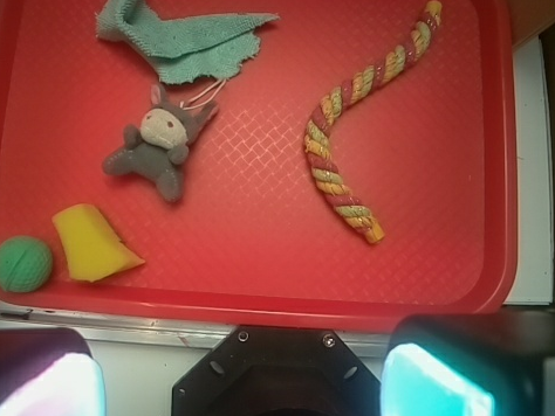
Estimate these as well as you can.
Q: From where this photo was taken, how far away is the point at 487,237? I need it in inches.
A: Looks like 11.9 in.
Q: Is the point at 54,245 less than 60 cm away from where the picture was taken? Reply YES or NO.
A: YES
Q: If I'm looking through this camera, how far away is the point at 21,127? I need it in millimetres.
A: That's 278 mm.
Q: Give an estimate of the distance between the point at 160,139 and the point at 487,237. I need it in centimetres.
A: 25.0 cm
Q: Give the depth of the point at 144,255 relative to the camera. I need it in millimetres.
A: 278 mm.
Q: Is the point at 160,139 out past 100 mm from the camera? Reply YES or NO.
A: YES
